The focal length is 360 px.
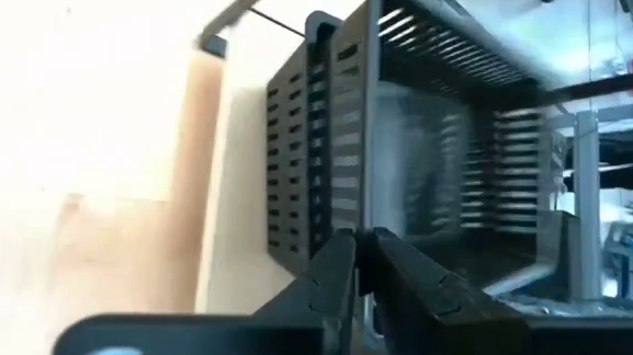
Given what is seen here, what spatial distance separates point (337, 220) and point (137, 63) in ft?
0.44

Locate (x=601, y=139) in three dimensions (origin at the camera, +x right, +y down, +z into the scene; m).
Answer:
(2.052, -0.272, 2.469)

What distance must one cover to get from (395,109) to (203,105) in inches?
4.70

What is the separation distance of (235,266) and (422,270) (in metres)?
0.11

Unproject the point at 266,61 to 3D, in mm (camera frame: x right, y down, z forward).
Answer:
(-25, -57, 177)

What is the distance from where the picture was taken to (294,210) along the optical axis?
150 mm

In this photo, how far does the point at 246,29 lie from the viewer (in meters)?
0.17

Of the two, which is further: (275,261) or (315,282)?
(275,261)

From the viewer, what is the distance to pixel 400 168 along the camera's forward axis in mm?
237

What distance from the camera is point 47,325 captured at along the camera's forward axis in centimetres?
15.3

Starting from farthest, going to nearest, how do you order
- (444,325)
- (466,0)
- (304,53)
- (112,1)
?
(466,0)
(112,1)
(304,53)
(444,325)

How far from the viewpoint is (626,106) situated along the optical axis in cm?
219.1

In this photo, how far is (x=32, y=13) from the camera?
0.509 feet

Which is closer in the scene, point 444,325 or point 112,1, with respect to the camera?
point 444,325

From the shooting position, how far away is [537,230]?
241mm

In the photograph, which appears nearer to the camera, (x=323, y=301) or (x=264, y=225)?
(x=323, y=301)

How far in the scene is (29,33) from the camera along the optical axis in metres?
0.15

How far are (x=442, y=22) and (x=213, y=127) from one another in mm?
132

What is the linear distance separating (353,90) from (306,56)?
33mm

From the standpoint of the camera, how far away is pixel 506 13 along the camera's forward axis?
104.07 inches

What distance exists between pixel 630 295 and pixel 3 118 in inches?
129.32

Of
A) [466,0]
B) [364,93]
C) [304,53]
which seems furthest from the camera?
[466,0]

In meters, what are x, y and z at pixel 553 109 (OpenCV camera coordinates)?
(0.162, -0.047, 0.237)
